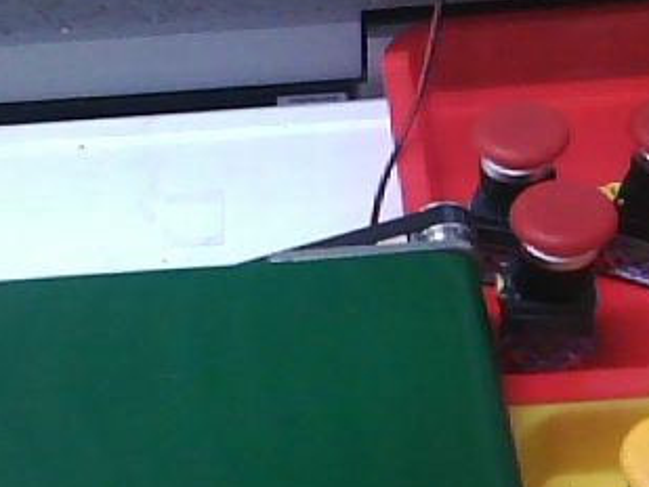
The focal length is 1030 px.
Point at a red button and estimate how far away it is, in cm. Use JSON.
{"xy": [519, 135], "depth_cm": 40.8}
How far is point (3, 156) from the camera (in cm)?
55.7
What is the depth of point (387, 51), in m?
0.533
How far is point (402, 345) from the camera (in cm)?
35.7
